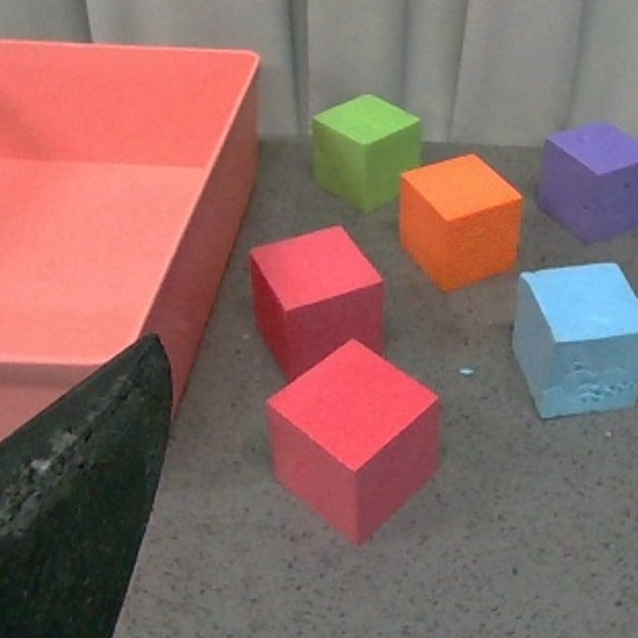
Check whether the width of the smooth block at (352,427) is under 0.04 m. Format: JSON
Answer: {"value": false}
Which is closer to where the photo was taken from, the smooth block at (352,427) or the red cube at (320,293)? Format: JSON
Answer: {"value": "smooth block"}
